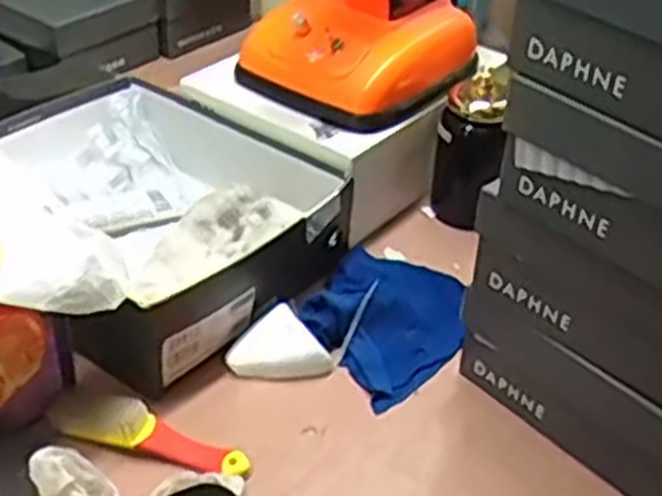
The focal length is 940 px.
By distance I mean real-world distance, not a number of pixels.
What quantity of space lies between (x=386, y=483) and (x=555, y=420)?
140 millimetres

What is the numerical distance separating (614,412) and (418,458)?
15.3cm

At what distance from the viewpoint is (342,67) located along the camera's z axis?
868mm

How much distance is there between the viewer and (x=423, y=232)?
3.138 feet

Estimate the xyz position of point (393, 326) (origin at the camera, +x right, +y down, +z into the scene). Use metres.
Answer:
(0.053, 0.067, 0.804)

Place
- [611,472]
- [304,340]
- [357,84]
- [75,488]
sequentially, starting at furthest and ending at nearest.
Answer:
[357,84] > [304,340] > [611,472] > [75,488]

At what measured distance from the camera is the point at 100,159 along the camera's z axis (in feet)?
3.074

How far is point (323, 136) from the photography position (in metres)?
0.879

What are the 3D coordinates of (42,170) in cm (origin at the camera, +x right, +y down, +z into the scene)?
(-27.5, -7.4, 90.7)

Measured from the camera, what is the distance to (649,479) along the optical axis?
66.1 cm

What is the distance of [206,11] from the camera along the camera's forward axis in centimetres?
128.6

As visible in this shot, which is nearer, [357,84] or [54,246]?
[54,246]

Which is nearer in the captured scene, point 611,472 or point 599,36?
point 599,36

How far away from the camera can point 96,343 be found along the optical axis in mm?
762

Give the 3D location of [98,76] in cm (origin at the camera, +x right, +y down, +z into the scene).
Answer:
(-25.2, -18.6, 102.9)

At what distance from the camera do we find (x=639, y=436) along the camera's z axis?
651 millimetres

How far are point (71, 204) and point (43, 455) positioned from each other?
33.9 cm

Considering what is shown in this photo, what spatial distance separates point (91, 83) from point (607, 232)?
2.085 ft

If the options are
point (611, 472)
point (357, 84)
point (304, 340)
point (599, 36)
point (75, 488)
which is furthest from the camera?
point (357, 84)

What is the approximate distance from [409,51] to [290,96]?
0.122 m

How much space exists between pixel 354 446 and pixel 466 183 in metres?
0.317

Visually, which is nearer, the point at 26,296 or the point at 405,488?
the point at 26,296

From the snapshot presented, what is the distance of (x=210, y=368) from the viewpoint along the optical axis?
77.4cm
